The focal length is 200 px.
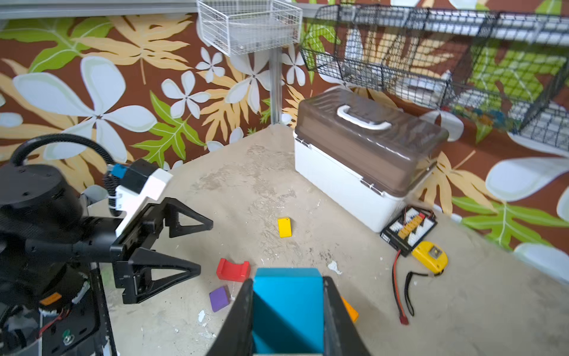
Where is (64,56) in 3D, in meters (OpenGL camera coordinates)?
(-0.488, 0.249, -0.443)

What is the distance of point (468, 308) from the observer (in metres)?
0.378

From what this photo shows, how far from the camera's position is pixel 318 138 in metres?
0.513

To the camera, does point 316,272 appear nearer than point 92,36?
Yes

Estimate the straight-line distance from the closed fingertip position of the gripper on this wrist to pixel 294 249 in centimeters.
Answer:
38.7

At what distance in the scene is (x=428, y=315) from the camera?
1.215ft

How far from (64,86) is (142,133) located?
0.184 m

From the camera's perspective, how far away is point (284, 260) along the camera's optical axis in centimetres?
44.6

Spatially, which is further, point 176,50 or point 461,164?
point 176,50

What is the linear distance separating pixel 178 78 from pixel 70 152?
0.341 metres

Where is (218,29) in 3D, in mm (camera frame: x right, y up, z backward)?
(-168, 353, -512)

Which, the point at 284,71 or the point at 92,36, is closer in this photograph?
the point at 92,36

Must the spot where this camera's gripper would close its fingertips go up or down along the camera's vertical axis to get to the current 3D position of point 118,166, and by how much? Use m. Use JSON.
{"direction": "up", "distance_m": 0.062}

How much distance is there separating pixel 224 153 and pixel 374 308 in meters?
0.615

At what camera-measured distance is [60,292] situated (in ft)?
1.143

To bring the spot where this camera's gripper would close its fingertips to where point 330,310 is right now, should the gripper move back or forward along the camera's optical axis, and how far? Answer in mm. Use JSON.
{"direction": "back", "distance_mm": 22}

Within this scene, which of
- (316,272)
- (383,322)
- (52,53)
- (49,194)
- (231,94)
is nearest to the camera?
(316,272)

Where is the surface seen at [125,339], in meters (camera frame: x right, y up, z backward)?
(-0.275, -0.264, -0.345)

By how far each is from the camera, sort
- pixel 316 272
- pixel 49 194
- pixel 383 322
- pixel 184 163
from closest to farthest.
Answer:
pixel 316 272 → pixel 49 194 → pixel 383 322 → pixel 184 163

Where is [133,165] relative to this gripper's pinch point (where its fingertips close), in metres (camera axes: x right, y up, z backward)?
(-0.183, 0.064, -0.150)

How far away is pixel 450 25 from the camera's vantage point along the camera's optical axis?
0.384m

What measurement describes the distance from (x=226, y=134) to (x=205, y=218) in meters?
0.544

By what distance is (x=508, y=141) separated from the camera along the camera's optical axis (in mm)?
415

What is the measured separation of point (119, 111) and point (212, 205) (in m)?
0.356

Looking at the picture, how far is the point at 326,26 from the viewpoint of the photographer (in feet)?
1.919

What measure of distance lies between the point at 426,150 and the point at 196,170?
2.085 feet

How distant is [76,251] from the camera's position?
252 millimetres
